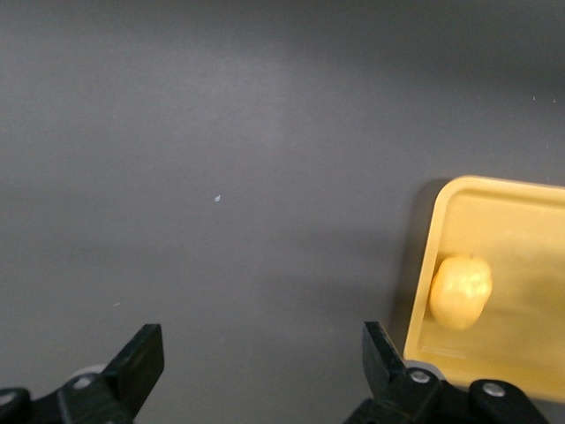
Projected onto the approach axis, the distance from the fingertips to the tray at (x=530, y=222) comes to 0.259 meters.
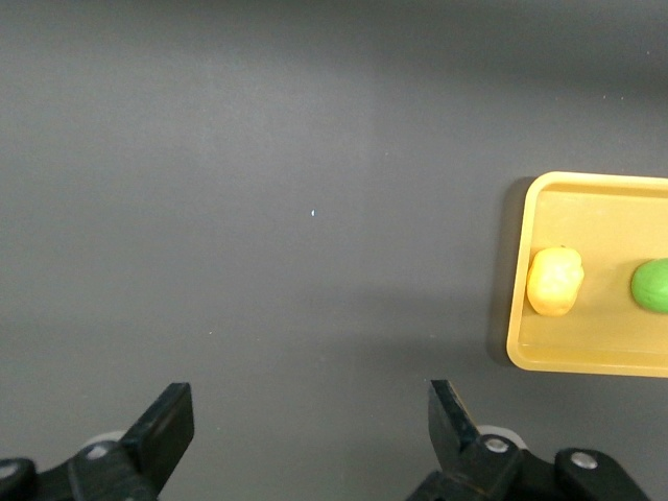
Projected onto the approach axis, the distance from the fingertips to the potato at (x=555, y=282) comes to 0.324 meters.
